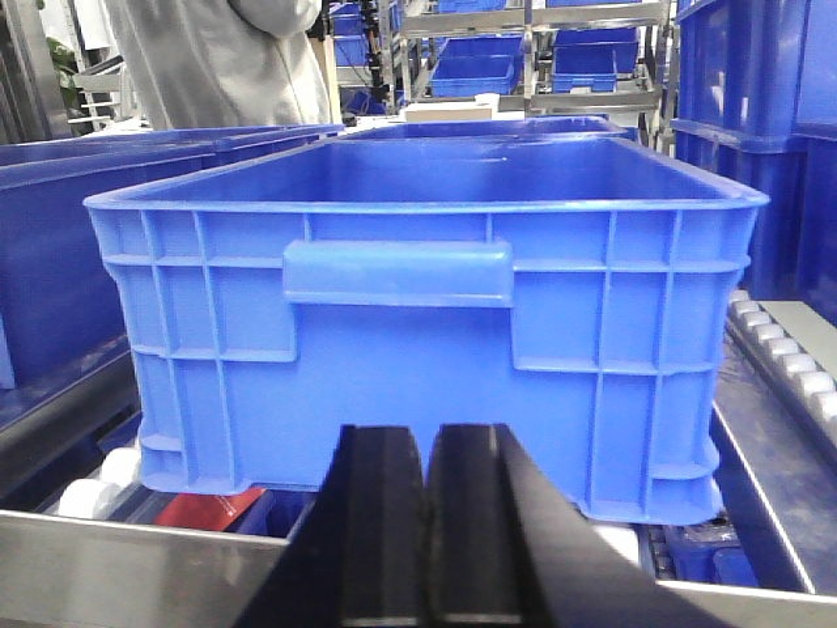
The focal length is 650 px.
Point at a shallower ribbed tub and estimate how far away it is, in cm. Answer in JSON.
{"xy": [432, 329], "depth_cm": 30.7}
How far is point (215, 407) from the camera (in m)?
0.336
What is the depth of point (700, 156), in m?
0.834
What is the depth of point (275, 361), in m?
0.319
